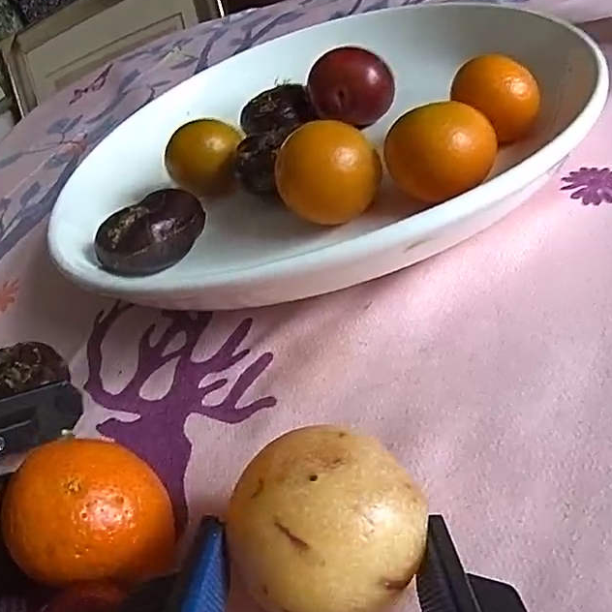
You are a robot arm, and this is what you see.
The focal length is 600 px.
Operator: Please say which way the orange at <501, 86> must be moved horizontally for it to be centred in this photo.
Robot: left
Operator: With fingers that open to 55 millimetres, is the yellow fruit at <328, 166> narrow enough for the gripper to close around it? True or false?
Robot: true
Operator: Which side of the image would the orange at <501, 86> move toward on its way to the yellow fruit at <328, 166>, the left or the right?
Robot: left
